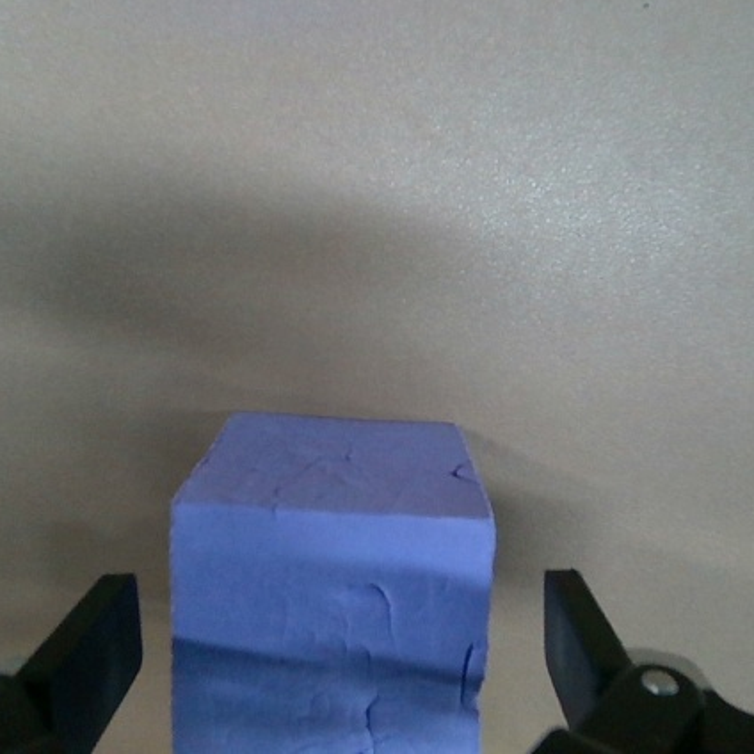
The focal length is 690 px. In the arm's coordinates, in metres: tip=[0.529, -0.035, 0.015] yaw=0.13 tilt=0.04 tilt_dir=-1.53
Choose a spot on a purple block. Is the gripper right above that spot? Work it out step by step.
Purple block: pixel (335, 539)
Going straight down, the gripper lands at: (342, 580)
Gap right in the picture: about 0.002 m
Gap up in the picture: about 0.029 m
Picture right, in the arm's axes = (cos(yaw), sin(yaw)) = (cos(0.13), sin(0.13)) = (0.992, 0.130)
Picture up, in the arm's axes = (-sin(yaw), cos(yaw)) = (-0.130, 0.992)
Move = gap right * picture right + gap up * picture up = 0.002 * (0.992, 0.130) + 0.029 * (-0.130, 0.992) = (-0.002, 0.029) m
Target = tip + move = (0.529, -0.035) + (-0.002, 0.029) = (0.527, -0.006) m
Distance to move = sqrt((-0.002)^2 + 0.029^2) = 0.029 m
Lined up (within 0.02 m)? 0.029 >= 0.02, so no
